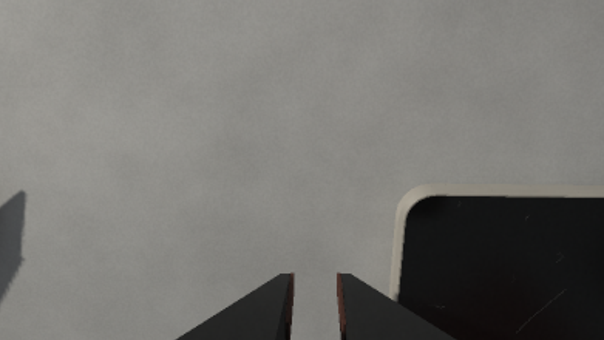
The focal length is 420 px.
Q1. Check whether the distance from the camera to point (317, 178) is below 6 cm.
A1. Nope

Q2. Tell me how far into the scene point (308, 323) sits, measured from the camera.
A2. About 15.1 cm

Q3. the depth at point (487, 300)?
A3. About 13.7 cm

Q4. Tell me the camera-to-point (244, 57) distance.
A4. About 12.8 cm

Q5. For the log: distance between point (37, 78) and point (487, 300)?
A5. About 15.8 cm

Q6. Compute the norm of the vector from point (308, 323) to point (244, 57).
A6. About 9.3 cm

